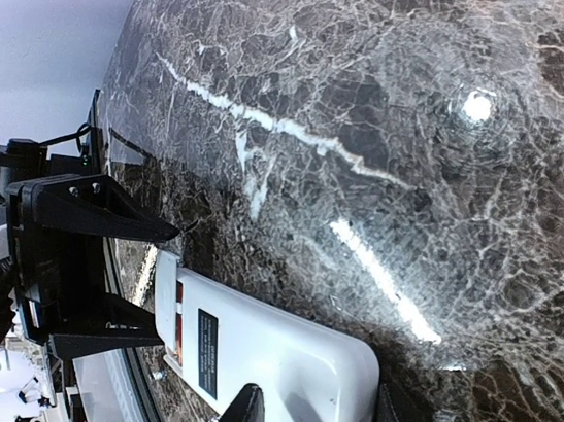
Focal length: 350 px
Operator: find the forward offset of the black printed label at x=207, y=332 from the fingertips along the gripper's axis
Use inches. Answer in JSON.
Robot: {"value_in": 1.6}
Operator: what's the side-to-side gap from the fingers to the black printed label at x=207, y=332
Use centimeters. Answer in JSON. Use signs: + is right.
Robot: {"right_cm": -4.7}
